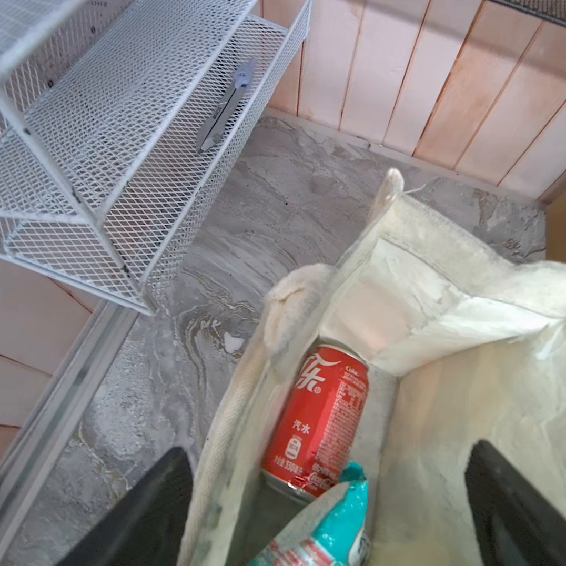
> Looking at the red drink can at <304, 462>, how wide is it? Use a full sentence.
The span of the red drink can at <304, 462> from edge to edge is 6.3 centimeters.
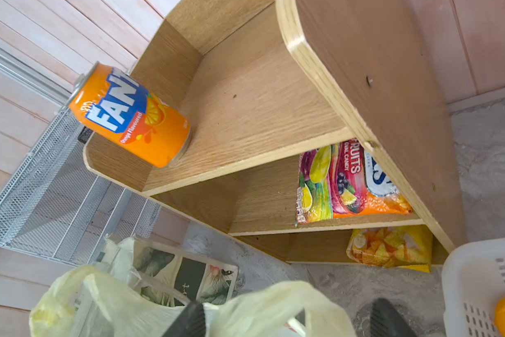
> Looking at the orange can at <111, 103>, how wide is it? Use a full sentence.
The span of the orange can at <111, 103> from edge to edge is 6.1 centimeters.
